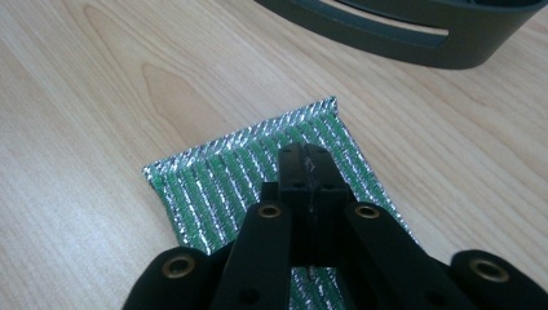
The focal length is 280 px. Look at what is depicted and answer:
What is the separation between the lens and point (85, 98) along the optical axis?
0.464 feet

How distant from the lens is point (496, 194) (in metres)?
0.140

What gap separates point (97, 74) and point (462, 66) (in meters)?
0.210

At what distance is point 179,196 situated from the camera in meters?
0.125

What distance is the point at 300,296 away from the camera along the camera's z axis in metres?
0.091

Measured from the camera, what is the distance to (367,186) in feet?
0.424

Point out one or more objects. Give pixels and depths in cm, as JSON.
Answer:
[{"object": "counter", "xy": [83, 97], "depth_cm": 14.2}]

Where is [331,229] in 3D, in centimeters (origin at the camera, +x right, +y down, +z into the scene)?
(1.6, 2.1, 7.9)

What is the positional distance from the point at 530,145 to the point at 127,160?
8.34 inches

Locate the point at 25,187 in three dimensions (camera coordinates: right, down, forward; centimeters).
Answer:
(-10.7, 1.4, 12.1)

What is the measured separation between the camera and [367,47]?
16.9 cm

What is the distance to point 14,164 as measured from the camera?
124 mm

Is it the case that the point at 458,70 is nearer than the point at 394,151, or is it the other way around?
the point at 394,151

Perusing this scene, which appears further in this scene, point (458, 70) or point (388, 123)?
point (458, 70)

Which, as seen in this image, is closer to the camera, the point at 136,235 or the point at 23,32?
the point at 136,235

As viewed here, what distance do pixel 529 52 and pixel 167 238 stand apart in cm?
24.7

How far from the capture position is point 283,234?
0.213 ft

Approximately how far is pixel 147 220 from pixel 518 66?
23.5 cm
